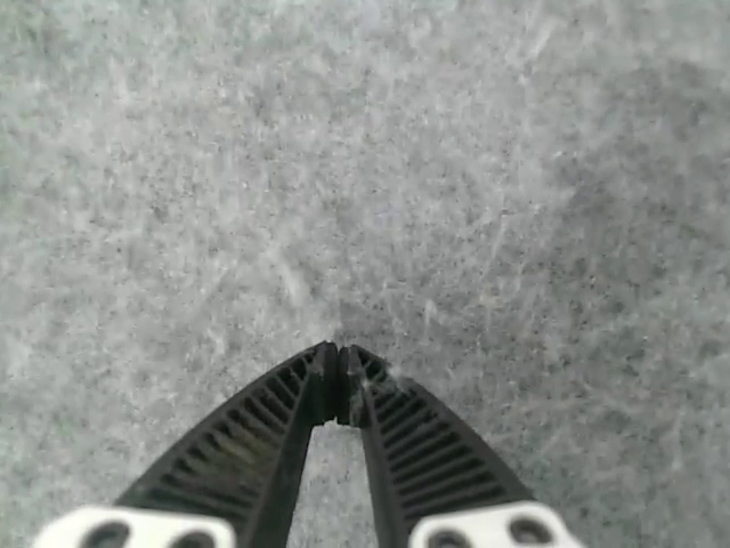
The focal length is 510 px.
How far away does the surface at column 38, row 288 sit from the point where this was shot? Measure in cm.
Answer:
roughly 14.2 centimeters
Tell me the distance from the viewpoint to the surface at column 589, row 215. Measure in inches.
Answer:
roughly 5.5 inches
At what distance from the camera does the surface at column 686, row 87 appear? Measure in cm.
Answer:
roughly 14.3 centimeters
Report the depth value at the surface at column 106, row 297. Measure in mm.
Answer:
roughly 142 millimeters
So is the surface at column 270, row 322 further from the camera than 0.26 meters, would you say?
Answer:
no
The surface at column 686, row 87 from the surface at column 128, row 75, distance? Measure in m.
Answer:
roughly 0.158 meters
